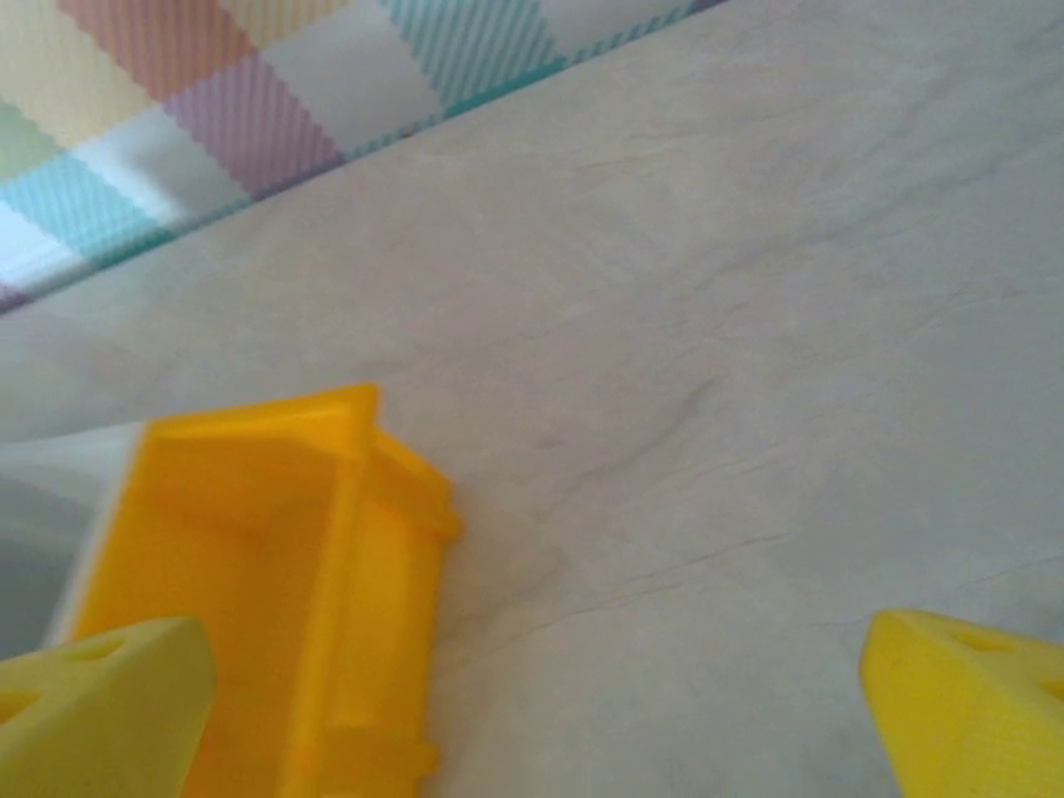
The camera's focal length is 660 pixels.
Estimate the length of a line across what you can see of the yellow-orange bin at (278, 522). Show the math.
Actual size ≈ 13.5 cm
Edge pixels: (83, 591), (436, 591)
Apparent size = 436 - 83 = 353 px
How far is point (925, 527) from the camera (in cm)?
21.7
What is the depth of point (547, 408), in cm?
29.8
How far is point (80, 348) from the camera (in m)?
0.491
